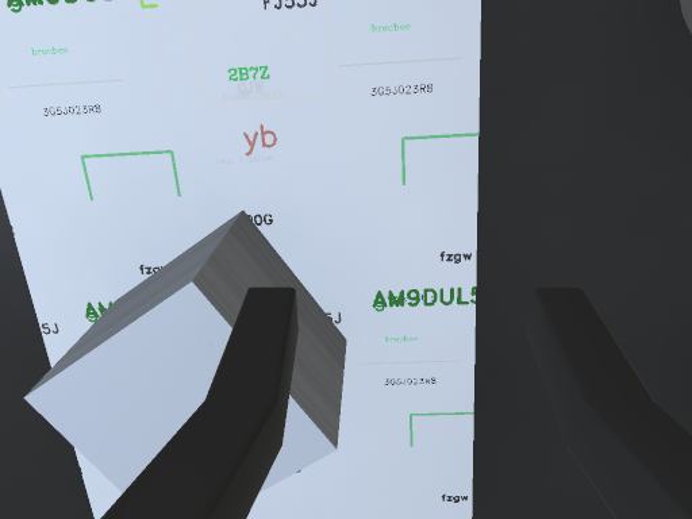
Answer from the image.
[request] Check the distance from my fingertips to the cube at (180, 357). [inches] Roughly is fine.
[reply] Roughly 2 in
[request] Could you tell me how far to the left or right the book at (308, 166) is from the fingers? [inches] Roughly is fine.
[reply] Left 1 in
[request] Quick one: is the spot at pixel (518, 273) leftward of the tool tip? Yes or no?
[reply] No
